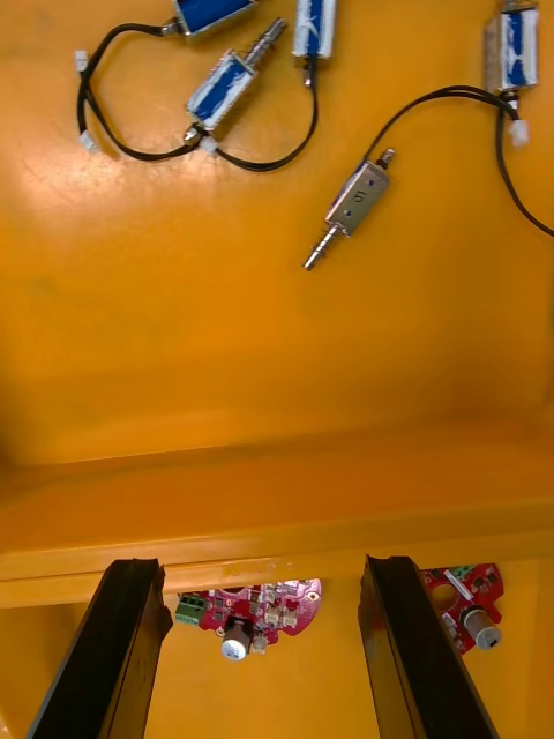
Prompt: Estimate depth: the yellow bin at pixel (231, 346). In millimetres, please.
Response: 232

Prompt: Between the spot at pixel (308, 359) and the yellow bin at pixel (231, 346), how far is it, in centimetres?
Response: 4.0

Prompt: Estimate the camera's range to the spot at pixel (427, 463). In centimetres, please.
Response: 21.6

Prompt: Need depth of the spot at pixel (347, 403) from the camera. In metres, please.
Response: 0.241

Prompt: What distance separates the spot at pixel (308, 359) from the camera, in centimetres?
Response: 23.4

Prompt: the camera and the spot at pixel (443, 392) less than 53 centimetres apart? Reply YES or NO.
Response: YES.

